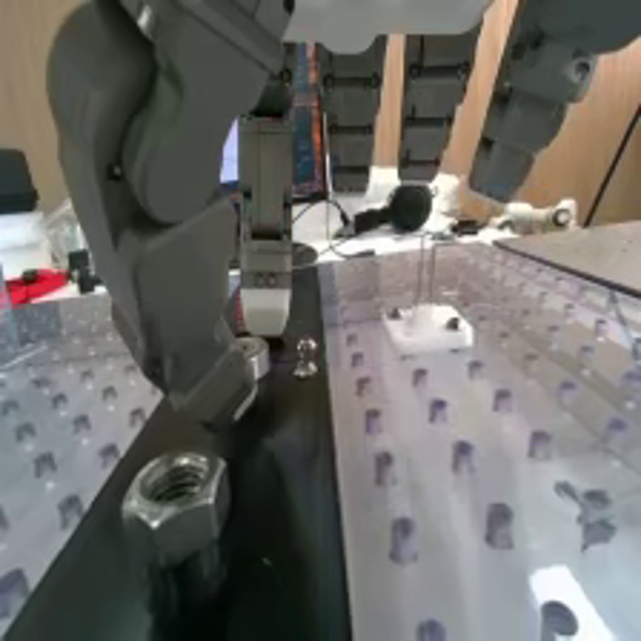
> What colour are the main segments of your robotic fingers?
They are dark grey.
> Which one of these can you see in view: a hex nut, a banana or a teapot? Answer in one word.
Nut
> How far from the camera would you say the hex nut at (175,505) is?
7 centimeters
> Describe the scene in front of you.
A grey robotic hand reaches down over a black strip on which metal hardware stands, with clear perforated panels on either side. A white block with a thin wire frame sits on the right-hand panel. Behind it are a cluttered white surface, a lit screen and wooden panelling.
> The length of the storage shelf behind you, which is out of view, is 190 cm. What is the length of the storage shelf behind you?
The storage shelf is 190 cm long.
